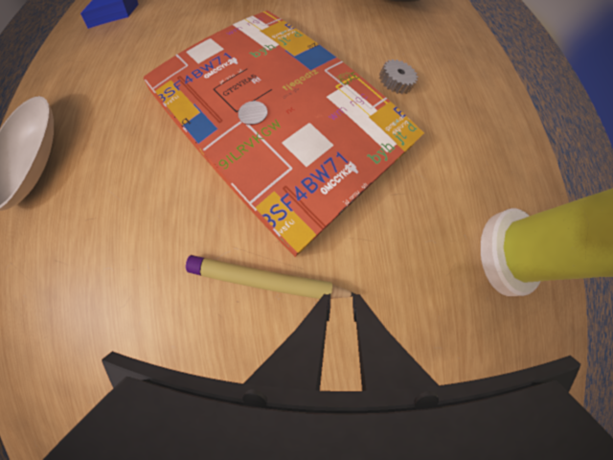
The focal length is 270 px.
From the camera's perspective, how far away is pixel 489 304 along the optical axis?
0.683ft

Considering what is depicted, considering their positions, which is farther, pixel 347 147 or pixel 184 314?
pixel 347 147

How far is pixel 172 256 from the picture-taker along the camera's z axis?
0.633 feet

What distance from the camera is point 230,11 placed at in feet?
0.85

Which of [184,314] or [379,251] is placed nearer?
[184,314]

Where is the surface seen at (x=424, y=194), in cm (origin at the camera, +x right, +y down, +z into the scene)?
(10.6, -3.3, 22.6)

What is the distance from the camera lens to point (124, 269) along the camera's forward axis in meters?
0.19

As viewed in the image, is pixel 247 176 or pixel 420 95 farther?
pixel 420 95

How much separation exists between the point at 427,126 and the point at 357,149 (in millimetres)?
101

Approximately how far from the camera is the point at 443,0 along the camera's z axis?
332 mm

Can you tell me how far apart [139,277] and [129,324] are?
39mm

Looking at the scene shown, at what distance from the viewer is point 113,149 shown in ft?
0.68

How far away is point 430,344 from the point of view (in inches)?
7.70

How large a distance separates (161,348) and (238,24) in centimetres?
31.6

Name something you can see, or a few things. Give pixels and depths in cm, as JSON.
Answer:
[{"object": "book", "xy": [300, 130], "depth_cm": 20.4}, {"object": "gear", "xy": [397, 77], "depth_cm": 23.6}, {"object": "block", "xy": [124, 16], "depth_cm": 24.6}, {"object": "marker", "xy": [262, 279], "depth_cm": 18.3}, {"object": "coin", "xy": [252, 113], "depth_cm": 20.1}]

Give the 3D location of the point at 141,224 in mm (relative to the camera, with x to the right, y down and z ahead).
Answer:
(-137, -4, 195)

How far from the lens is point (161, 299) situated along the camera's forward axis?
0.18 metres

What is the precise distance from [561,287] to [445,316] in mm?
196
